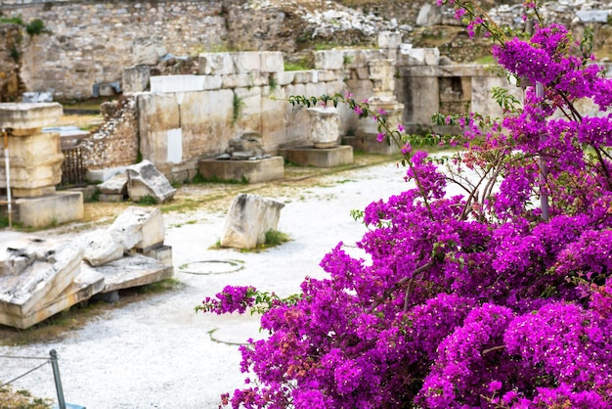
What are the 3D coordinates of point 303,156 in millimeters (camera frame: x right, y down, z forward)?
(-44, -877, 18031)

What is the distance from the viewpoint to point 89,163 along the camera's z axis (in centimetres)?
1474

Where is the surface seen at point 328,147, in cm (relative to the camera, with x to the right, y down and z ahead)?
(42, -105, 1828)

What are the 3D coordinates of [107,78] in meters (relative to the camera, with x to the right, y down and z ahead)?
(-4.85, -3.06, 24.25)

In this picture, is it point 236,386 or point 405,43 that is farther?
point 405,43

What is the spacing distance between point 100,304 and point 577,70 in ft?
17.5

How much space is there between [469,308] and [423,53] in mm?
18183

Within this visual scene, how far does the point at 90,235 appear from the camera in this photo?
30.6ft

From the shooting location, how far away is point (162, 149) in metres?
15.8

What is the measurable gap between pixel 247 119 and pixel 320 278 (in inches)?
335

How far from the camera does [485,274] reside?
161 inches

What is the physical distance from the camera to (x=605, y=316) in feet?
11.1

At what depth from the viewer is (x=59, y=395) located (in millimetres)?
5281

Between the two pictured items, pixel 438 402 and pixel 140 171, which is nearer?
pixel 438 402

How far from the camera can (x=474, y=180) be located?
15977mm

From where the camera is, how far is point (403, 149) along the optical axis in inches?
186

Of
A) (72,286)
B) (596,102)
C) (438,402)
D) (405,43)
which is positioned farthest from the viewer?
(405,43)

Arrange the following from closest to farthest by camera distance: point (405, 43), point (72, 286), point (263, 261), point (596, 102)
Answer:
point (596, 102), point (72, 286), point (263, 261), point (405, 43)

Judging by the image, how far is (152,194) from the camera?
14.1m

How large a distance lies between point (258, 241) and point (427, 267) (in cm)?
703

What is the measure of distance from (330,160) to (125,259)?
8.84 m

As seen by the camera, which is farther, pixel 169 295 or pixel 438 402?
pixel 169 295

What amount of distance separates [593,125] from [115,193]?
10781 mm
